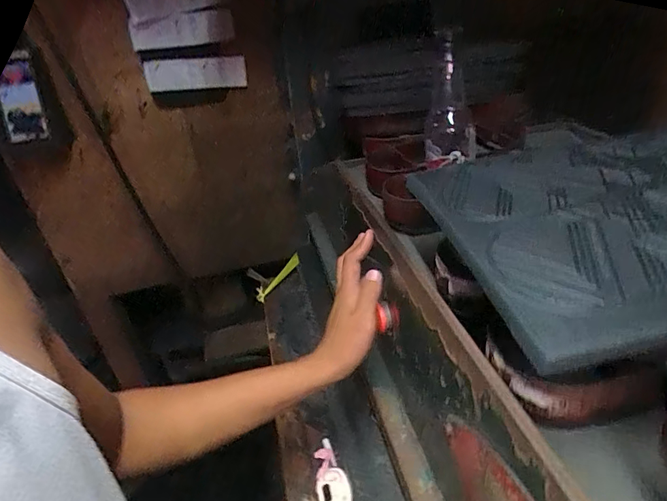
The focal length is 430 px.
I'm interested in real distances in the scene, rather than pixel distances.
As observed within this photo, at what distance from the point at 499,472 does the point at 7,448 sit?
27.3 cm

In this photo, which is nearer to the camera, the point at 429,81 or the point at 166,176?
the point at 429,81

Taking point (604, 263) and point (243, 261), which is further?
point (243, 261)

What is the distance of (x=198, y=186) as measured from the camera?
1.139m

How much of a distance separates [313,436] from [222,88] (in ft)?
2.424

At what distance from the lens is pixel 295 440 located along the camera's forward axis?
567mm

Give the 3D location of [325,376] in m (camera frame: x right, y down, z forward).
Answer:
(-0.008, 0.136, 0.462)

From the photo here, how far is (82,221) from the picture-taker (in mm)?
1044

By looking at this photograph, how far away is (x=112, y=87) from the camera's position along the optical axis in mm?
889

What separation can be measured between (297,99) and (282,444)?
634 mm

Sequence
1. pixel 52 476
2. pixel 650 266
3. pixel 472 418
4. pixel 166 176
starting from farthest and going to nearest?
pixel 166 176 → pixel 472 418 → pixel 650 266 → pixel 52 476

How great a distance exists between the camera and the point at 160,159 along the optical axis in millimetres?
992

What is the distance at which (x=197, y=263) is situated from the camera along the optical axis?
4.259 ft

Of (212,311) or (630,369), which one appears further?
(212,311)

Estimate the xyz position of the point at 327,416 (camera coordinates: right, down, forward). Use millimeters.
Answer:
(-8, 241, 620)

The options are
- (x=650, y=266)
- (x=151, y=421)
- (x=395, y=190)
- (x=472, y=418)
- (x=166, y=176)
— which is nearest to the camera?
(x=650, y=266)

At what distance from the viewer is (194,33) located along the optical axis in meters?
0.866

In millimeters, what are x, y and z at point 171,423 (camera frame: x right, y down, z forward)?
(-169, 180, 445)

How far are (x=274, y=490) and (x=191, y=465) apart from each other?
0.113 metres

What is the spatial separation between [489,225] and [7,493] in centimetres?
29.6

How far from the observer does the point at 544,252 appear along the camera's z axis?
0.262m

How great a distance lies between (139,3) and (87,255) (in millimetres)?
645

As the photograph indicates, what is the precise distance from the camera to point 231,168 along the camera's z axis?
3.555ft
